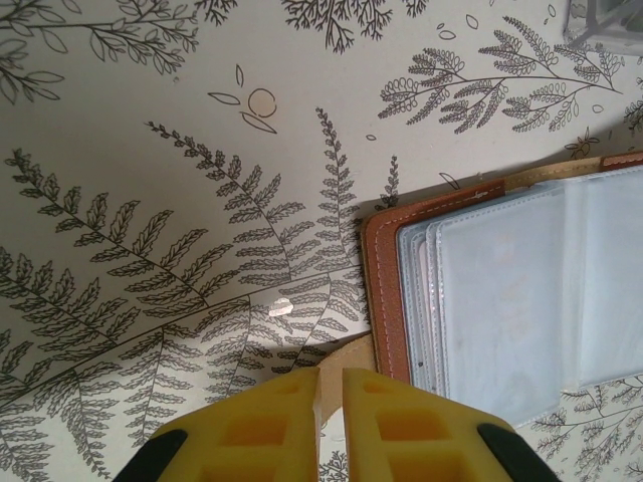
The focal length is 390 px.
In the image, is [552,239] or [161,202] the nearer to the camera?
[161,202]

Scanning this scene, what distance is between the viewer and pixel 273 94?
10.2 cm

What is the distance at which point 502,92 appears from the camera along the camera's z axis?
0.432 feet

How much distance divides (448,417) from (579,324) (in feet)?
0.416

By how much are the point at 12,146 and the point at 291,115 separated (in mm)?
64

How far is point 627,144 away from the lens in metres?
0.164

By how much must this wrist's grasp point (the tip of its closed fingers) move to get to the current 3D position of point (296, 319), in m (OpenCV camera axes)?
(-0.010, -0.010, 0.028)

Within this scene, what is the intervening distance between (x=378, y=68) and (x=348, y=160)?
0.089 ft

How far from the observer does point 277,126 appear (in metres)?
0.105

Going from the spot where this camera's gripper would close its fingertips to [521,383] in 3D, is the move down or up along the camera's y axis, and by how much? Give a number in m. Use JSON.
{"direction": "down", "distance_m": 0.022}

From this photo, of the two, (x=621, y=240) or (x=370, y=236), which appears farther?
(x=621, y=240)

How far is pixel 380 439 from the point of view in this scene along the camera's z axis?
61 millimetres

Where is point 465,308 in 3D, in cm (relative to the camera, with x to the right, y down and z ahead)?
(4.8, 2.3, 13.4)

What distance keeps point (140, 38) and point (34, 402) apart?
0.092 m

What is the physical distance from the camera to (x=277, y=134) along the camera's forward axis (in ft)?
0.345

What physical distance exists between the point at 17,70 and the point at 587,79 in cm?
17.7

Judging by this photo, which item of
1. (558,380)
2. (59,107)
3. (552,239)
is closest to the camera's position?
(59,107)

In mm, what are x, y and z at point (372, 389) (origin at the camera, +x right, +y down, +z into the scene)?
(10, 30, 79)

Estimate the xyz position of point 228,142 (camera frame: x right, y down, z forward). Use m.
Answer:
(-0.025, -0.026, 0.101)

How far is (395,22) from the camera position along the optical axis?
11.1 cm

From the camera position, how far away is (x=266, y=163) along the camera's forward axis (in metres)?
0.106

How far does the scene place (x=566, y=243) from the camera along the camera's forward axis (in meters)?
0.148

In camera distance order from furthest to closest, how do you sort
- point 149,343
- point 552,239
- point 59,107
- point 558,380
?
1. point 558,380
2. point 552,239
3. point 149,343
4. point 59,107

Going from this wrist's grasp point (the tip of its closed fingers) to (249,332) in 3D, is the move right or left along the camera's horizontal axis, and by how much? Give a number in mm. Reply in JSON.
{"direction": "left", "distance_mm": 24}

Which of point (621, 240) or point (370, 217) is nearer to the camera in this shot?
point (370, 217)

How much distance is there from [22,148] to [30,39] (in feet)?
0.073

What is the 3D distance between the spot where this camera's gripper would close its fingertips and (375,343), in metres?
0.041
